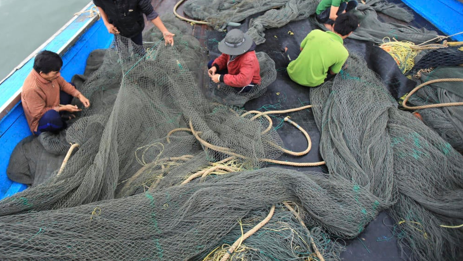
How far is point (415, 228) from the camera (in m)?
1.98
